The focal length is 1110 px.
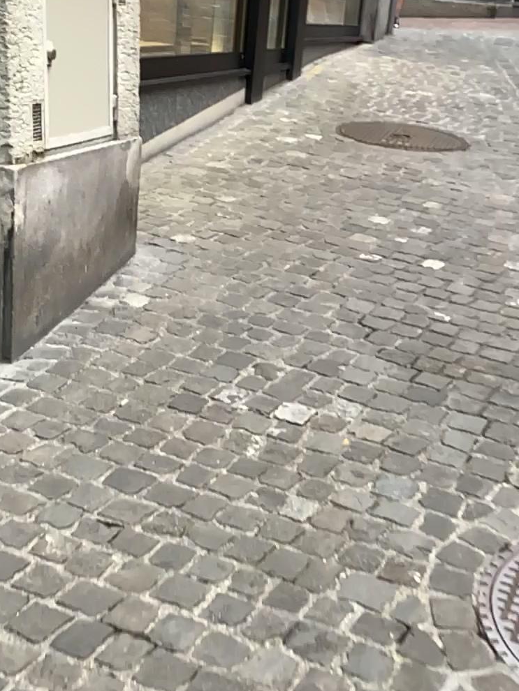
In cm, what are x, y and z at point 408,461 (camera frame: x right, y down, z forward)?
(36, 28, 267)

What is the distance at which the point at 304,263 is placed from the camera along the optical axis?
3972mm

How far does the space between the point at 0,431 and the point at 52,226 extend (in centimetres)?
70

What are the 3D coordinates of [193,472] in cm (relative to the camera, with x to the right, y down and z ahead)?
(-15, 30, 258)

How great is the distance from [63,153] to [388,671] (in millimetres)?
1783

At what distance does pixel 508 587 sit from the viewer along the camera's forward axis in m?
2.24

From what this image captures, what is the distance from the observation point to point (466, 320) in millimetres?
3564

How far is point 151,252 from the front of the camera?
156 inches

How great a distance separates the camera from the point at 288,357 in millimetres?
3201

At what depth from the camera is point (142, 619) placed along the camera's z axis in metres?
2.07

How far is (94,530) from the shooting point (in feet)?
7.69

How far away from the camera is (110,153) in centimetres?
345

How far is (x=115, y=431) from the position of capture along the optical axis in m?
2.75

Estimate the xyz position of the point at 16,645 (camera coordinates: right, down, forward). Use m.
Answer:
(-0.44, 0.54, 1.98)
